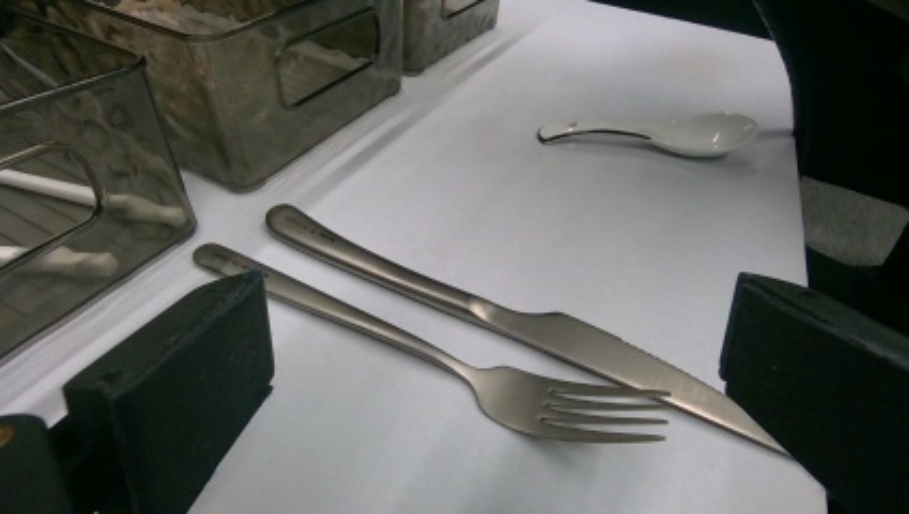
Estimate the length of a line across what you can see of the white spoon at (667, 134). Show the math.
Physical size ≈ 14.1 cm
Opposite edges: (539, 134), (755, 134)
Size in pixels = 755 - 539 = 216 px
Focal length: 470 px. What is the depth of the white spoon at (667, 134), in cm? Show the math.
Depth = focal length × physical size / size in pixels = 470 × 14.1 / 216 = 30.7 cm
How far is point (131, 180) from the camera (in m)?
0.175
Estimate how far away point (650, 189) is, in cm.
27.0
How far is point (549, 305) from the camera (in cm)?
20.1
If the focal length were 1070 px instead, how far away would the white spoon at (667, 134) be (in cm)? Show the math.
Depth = focal length × physical size / size in pixels = 1070 × 14.1 / 216 = 69.8 cm
